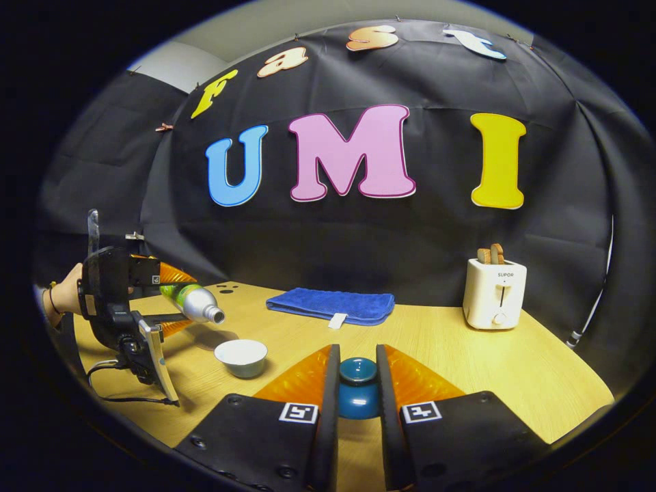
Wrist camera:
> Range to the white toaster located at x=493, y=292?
Roughly 33.6 centimetres.
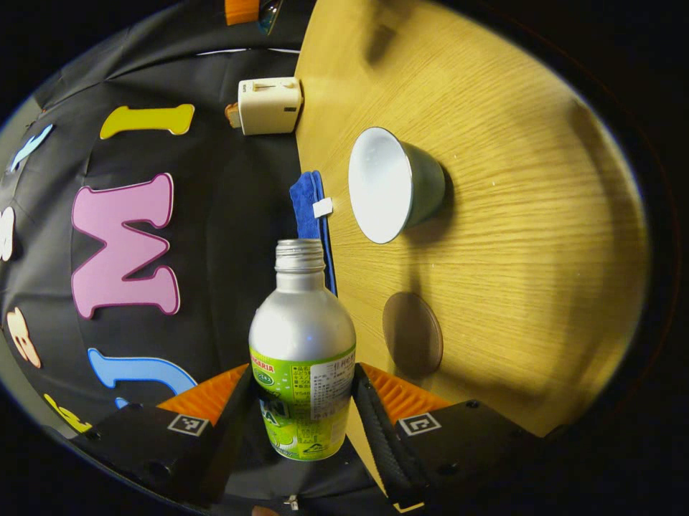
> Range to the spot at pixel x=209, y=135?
Roughly 39.5 centimetres.
